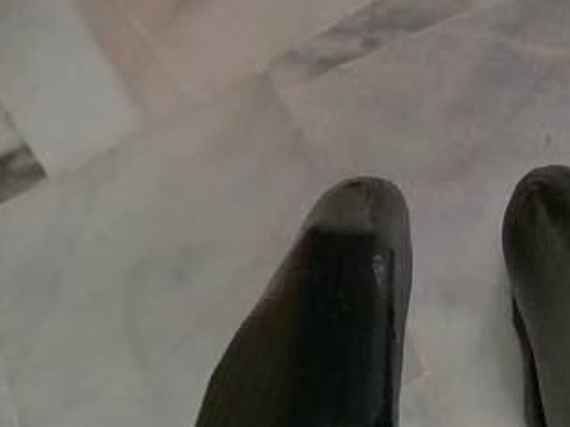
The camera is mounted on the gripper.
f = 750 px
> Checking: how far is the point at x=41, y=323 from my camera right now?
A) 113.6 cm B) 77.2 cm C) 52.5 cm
B)
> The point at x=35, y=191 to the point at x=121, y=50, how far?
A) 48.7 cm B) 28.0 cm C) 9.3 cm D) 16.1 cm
D)
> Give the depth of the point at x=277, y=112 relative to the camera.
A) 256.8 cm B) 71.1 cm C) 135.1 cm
B)
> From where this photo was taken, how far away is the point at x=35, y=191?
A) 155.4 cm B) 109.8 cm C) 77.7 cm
C)
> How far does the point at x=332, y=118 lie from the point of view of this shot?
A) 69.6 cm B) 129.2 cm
A)
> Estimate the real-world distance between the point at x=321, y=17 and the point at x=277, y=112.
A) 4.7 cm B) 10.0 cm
B)
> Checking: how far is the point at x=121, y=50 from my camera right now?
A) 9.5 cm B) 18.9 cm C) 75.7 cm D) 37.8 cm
C)
